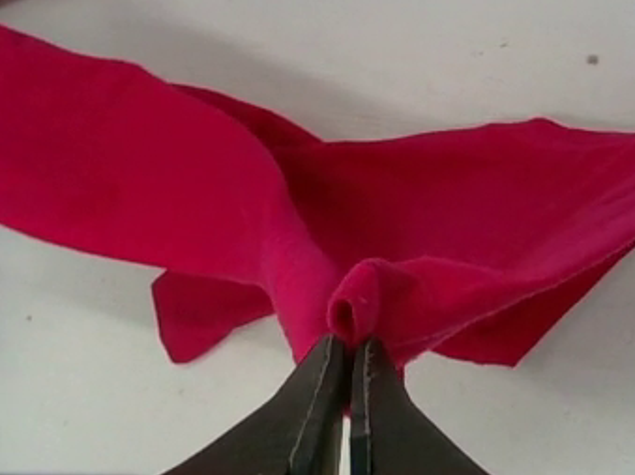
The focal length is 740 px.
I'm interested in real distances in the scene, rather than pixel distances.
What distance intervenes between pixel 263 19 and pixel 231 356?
0.814ft

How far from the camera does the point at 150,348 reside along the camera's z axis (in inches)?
23.30

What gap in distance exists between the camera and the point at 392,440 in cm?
8.8

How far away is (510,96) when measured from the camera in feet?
1.416

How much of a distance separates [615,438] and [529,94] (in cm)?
20.1

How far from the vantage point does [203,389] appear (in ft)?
1.821

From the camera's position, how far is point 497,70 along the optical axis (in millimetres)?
438

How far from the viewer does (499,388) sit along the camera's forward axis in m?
0.419

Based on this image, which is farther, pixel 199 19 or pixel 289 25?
pixel 199 19

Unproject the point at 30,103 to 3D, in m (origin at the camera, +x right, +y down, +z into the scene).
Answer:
(-0.180, -0.084, 0.483)

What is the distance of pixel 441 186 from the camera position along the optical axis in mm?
443

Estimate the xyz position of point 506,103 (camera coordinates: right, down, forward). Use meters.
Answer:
(0.113, -0.080, 0.432)

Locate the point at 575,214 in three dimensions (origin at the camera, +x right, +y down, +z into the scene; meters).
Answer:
(0.140, -0.013, 0.388)

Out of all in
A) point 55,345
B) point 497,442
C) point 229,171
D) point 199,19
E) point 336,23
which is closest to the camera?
point 229,171

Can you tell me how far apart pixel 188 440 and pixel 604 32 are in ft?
1.328

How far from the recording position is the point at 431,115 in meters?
0.462

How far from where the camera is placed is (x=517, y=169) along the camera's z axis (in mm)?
416

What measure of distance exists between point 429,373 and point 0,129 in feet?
1.008

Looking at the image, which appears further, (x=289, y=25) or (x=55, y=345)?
(x=55, y=345)

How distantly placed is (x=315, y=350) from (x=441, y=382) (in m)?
0.327

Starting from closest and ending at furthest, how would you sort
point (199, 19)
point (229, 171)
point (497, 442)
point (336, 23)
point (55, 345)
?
1. point (229, 171)
2. point (497, 442)
3. point (336, 23)
4. point (199, 19)
5. point (55, 345)

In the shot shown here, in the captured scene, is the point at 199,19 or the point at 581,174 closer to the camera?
the point at 581,174

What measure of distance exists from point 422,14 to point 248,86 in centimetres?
14.7
